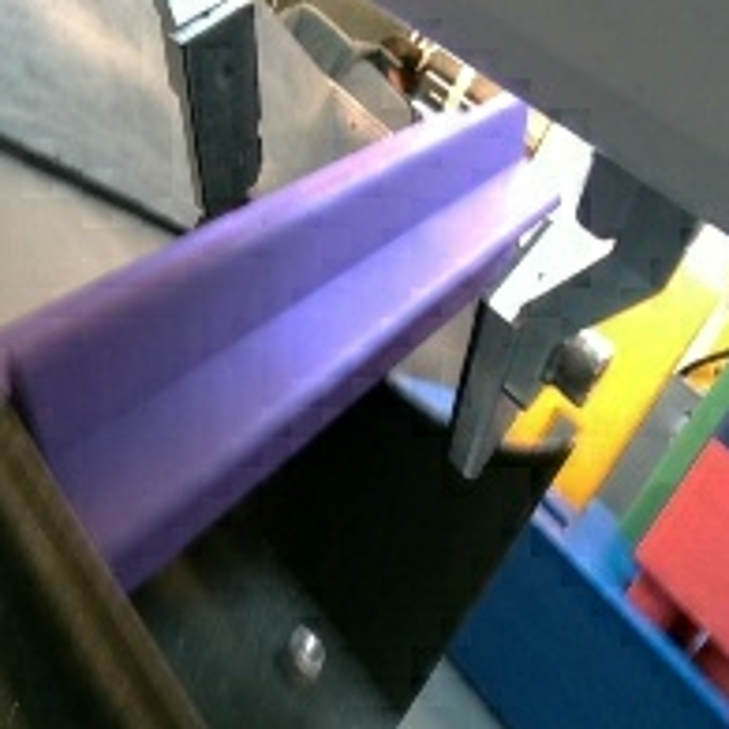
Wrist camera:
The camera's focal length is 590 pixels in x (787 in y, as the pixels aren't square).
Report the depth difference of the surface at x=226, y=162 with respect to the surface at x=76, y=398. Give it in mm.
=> 53 millimeters
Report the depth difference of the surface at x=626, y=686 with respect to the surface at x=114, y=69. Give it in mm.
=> -160 millimeters
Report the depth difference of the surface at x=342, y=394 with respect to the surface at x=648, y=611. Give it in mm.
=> -88 millimeters
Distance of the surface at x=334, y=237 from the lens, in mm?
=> 133 millimeters
